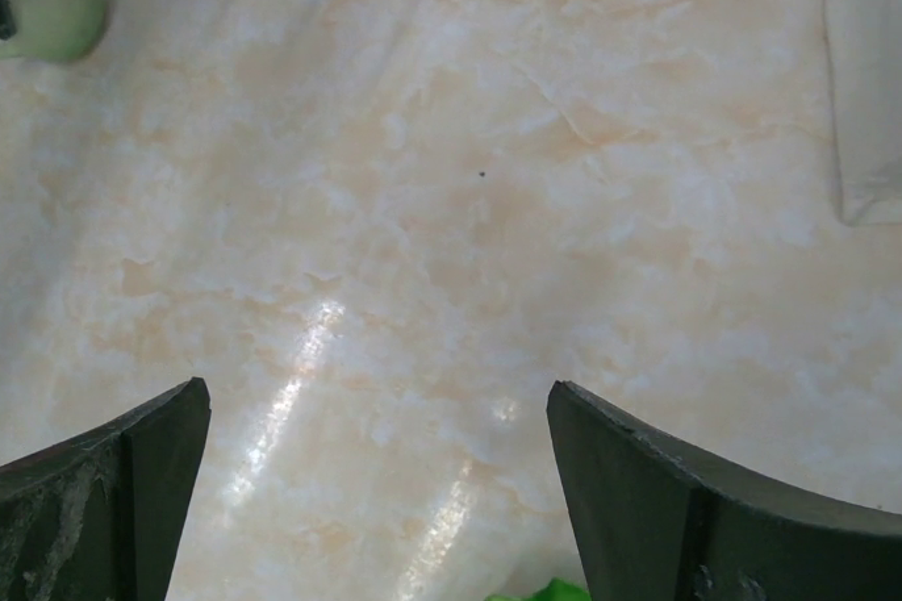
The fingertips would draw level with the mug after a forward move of 14.2 inches.
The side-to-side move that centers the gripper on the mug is 9.8 inches to the left.
